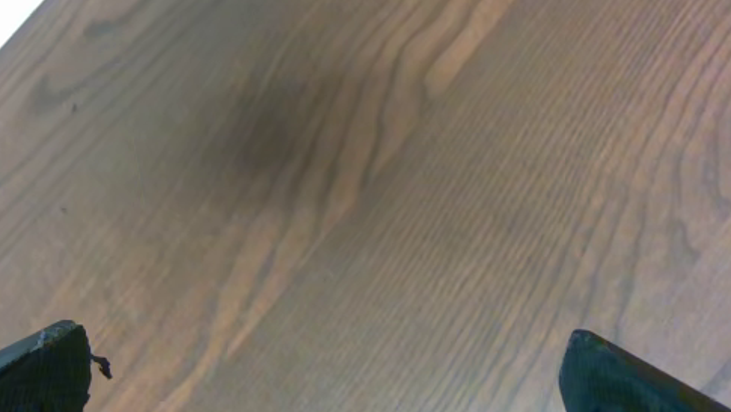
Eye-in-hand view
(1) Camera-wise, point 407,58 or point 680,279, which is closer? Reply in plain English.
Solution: In the comparison between point 407,58 and point 680,279, the closer to the camera is point 680,279.
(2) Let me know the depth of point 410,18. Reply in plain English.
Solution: Point 410,18 sits 360 mm from the camera.
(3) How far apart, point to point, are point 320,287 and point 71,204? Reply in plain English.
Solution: A string stretched from point 320,287 to point 71,204 would measure 209 mm.
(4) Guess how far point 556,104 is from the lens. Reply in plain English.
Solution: The distance from the camera to point 556,104 is 331 mm.
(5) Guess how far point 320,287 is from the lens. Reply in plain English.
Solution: Looking through the camera, point 320,287 is about 321 mm away.
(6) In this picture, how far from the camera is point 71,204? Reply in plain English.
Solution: From the lens, point 71,204 is about 360 mm away.
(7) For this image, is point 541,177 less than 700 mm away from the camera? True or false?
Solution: True
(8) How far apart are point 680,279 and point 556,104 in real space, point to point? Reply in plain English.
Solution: As the crow flies, point 680,279 to point 556,104 is 126 mm.
